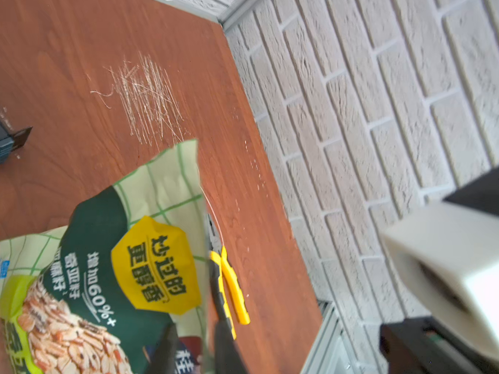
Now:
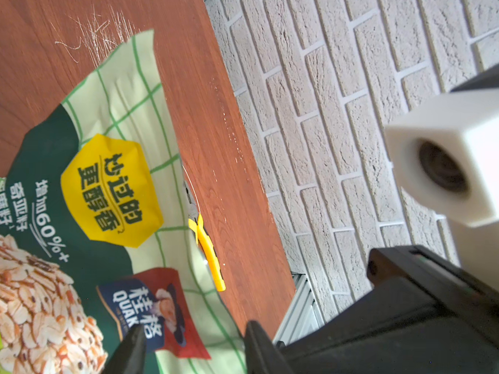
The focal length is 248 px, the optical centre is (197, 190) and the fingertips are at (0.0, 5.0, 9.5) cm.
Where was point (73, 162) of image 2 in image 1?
[122, 239]
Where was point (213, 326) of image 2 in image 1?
out of view
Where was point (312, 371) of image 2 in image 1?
out of view
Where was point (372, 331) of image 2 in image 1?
out of view
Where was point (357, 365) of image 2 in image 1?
out of view
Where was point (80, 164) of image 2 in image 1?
[129, 243]
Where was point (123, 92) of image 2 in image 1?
[169, 188]
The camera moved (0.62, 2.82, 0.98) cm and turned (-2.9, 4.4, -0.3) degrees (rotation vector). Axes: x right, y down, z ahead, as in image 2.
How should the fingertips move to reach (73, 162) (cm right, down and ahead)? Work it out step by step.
Same point in image 1: (122, 239)
Lens distortion: small
Corrected for the turn = (122, 239) rotated by (2.9, -4.4, 0.3) degrees = (101, 227)
Disparity in y = 227 − 162 = 65 px
Pixels from centre = 227 − 190 = 37 px
Depth = (focal length × move down − pixels from centre × move ahead) / disparity = (248 × 2.82 − 37 × 0.98) / 65 = (699.36 − 36.26) / 65 = 663.1 / 65 = 10.2 cm
Right of the camera = (x − centre x) × depth / focal length = (73 − 197) × 10.2 / 248 = -5.1 cm
Down from the camera = (y − centre y) × depth / focal length = (162 − 190) × 10.2 / 248 = -1.2 cm
Offset = (right, down, depth) − fingertips = (-5.1, -1.2, 10.2) − (0.0, 5.0, 9.5) = (-5.1, -6.2, 0.7) cm
Between the fingers? no
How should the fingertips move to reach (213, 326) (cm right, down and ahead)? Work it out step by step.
Same point in image 1: out of view, so can't triangulate
Depth ≈ 9.9 cm
Right of the camera ≈ 0.7 cm
Down from the camera ≈ 5.1 cm
Offset = (right, down, depth) − fingertips = (0.7, 5.1, 9.9) − (0.0, 5.0, 9.5) = (0.7, 0.1, 0.4) cm
Between the fingers? yes
